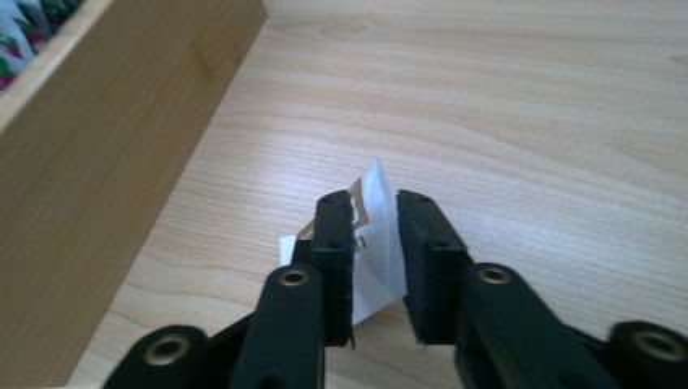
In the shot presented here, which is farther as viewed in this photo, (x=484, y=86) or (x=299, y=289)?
(x=484, y=86)

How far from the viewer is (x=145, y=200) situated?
0.545ft

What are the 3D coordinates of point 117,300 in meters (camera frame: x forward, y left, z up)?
(0.158, 0.102, -0.048)

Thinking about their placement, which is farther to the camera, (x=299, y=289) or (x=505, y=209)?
(x=505, y=209)

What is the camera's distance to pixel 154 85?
161mm

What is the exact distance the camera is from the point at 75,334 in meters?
0.145

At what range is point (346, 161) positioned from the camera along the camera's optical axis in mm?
172

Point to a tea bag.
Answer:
[374, 243]

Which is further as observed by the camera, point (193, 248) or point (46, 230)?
point (193, 248)

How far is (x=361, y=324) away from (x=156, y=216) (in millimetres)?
114

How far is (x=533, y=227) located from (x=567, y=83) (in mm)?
81

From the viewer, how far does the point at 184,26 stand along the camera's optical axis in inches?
6.74

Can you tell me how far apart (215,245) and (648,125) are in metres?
0.201

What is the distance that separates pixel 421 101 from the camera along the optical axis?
181mm

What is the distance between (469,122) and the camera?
170 millimetres

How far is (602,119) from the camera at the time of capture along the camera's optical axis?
0.521 ft

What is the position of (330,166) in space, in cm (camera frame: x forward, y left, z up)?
(17.2, 0.6, 1.4)

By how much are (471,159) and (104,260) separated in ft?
0.551
